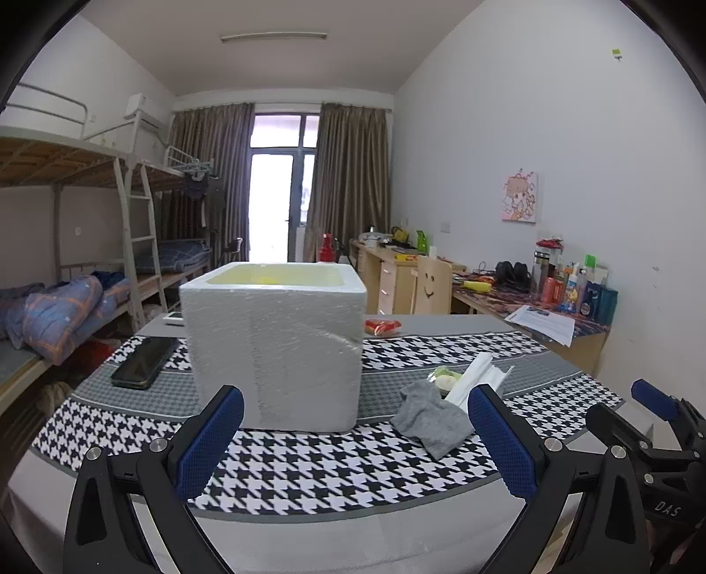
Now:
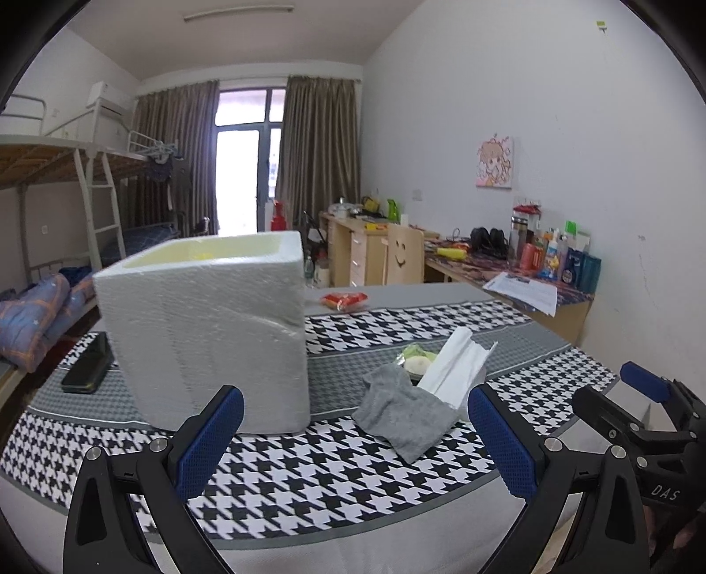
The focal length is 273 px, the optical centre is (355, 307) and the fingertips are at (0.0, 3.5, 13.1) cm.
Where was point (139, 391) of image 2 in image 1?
[208, 390]
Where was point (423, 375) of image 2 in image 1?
[450, 390]
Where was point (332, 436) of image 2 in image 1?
[373, 436]
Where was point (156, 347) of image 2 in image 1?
[236, 352]
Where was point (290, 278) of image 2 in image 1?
[358, 305]
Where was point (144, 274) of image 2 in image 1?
[234, 291]
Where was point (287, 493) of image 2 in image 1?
[336, 478]
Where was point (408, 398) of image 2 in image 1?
[437, 408]
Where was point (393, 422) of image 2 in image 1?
[425, 426]
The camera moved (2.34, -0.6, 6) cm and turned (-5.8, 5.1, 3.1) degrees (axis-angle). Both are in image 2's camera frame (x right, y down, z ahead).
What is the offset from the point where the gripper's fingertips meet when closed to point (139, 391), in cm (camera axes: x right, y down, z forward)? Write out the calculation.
In image 1: (208, 390)
Lens distortion: too large to triangulate
Depth ≈ 17.8 cm
Right of the camera ≈ -19.3 cm
Down from the camera ≈ 7.5 cm
Offset = (right, down, depth) - fingertips = (-19.3, 7.5, 17.8) - (0.0, 3.5, 13.1) = (-19.3, 4.0, 4.7) cm
Would closing now pinch that exact spot? no
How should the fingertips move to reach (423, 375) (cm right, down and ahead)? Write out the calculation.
In image 1: (450, 390)
Lens distortion: too large to triangulate
Depth ≈ 29.6 cm
Right of the camera ≈ 7.7 cm
Down from the camera ≈ 7.6 cm
Offset = (right, down, depth) - fingertips = (7.7, 7.6, 29.6) - (0.0, 3.5, 13.1) = (7.7, 4.1, 16.5) cm
Would closing now pinch that exact spot? no
